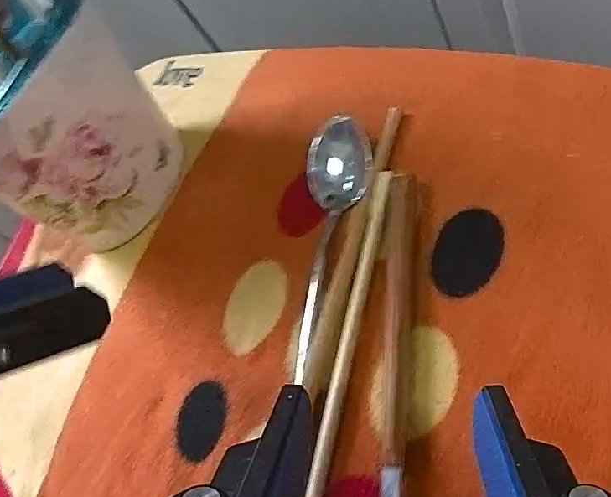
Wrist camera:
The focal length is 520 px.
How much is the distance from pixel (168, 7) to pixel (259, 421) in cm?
about 78.7 cm
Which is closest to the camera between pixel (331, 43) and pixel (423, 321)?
pixel (423, 321)
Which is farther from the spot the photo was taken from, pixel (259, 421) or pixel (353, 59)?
pixel (353, 59)
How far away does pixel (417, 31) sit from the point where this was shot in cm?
about 60.5 cm
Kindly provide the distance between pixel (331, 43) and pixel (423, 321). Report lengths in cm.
about 62.7 cm
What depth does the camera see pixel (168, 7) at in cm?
about 78.4 cm
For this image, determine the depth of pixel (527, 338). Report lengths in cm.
about 15.9 cm
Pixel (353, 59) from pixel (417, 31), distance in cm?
about 38.9 cm
